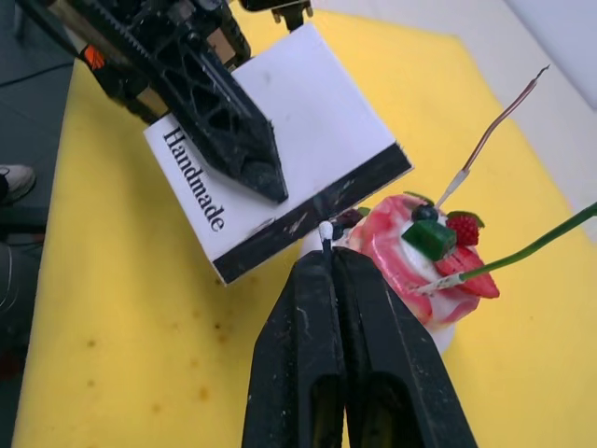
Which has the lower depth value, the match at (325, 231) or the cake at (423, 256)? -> match
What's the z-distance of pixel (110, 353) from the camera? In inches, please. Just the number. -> 7.1
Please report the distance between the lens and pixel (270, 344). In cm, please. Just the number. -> 6.5
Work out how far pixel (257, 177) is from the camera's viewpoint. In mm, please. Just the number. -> 132
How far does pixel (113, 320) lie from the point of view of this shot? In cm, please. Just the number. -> 18.8
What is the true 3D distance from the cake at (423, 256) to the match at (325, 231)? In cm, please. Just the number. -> 10.7
